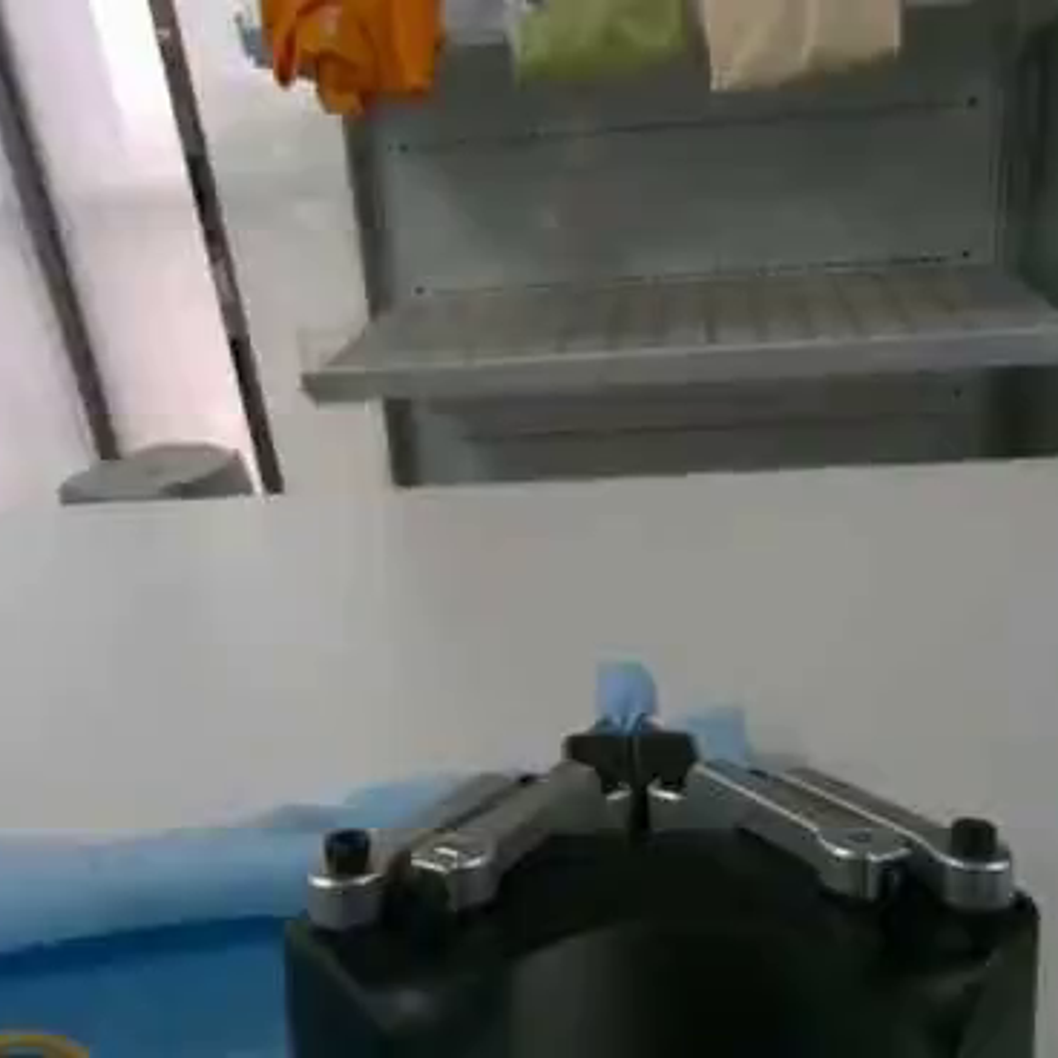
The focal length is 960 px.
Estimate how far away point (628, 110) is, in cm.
129.6
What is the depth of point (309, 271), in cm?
163.9
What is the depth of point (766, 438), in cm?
143.3
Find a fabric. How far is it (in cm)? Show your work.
Location: (355, 44)
Edges: (274, 57), (435, 57)
Span in pixels = 435 - 274 = 161 px
Real span ≈ 17.1 cm
Depth = focal length · real span / span in pixels = 960 · 17.1 / 161 = 102.0 cm
